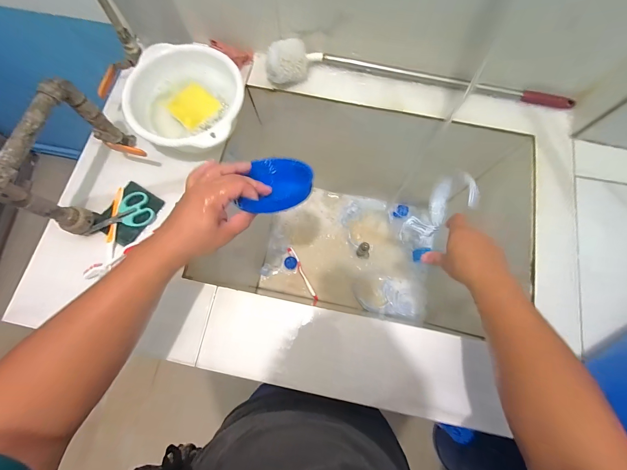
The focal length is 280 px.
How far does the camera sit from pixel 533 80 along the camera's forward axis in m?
0.539

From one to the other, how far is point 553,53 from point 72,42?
6.323ft

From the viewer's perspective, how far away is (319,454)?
307 millimetres

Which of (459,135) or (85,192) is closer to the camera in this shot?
(85,192)

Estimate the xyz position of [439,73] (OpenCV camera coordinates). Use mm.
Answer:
(268, -344, 602)

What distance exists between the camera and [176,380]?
1311 mm

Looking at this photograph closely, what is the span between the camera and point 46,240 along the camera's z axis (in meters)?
0.502

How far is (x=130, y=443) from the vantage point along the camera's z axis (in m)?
1.269

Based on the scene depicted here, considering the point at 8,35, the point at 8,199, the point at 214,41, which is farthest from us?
the point at 8,35

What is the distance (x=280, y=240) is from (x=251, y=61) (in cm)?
49.6

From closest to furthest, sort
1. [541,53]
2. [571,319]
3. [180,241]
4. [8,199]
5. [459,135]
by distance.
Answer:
[180,241] < [8,199] < [571,319] < [541,53] < [459,135]

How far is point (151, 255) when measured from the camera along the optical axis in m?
0.319

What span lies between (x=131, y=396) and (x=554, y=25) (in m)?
1.844

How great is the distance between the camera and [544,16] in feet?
1.568

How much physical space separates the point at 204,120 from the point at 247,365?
44.0cm

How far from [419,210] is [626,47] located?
1.748 feet

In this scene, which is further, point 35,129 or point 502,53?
point 502,53

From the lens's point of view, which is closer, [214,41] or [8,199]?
[8,199]

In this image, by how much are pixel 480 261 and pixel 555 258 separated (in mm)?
189

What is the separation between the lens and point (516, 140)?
0.582 meters

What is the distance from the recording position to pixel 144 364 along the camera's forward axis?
51.22 inches

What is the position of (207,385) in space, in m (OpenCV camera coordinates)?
(-0.495, 0.701, 1.311)

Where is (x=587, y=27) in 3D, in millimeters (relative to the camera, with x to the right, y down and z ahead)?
(442, -335, 455)
